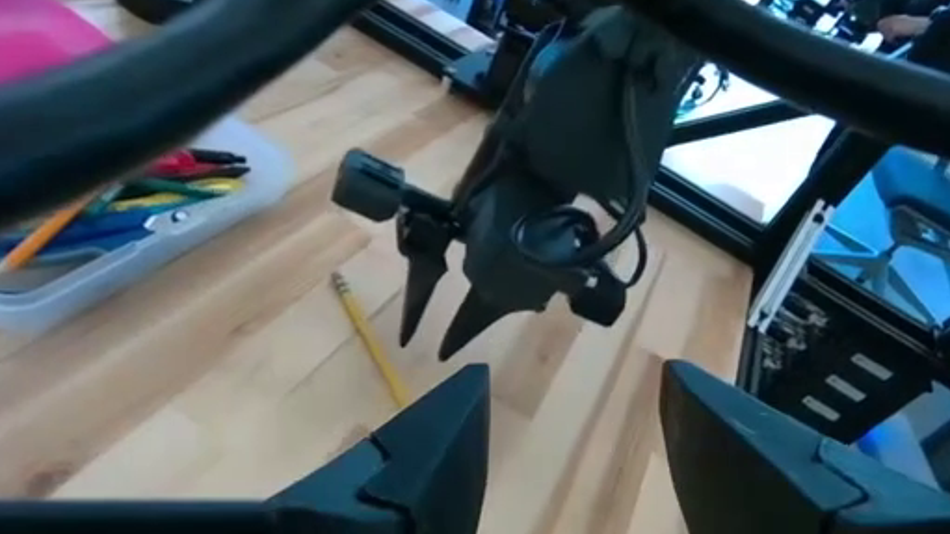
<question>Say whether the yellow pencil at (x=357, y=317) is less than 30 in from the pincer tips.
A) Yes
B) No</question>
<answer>A</answer>
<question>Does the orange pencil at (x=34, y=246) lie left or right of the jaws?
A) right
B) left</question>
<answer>B</answer>
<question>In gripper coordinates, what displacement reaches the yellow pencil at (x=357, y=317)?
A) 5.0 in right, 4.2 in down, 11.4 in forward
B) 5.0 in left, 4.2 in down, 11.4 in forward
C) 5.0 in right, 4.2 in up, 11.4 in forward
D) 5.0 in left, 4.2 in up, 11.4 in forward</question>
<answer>B</answer>
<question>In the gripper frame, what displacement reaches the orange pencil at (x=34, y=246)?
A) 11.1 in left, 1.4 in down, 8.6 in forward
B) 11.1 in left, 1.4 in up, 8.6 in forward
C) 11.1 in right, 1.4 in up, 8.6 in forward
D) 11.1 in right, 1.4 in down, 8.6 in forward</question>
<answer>A</answer>
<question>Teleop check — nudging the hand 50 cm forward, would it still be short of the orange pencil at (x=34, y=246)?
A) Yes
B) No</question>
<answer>B</answer>
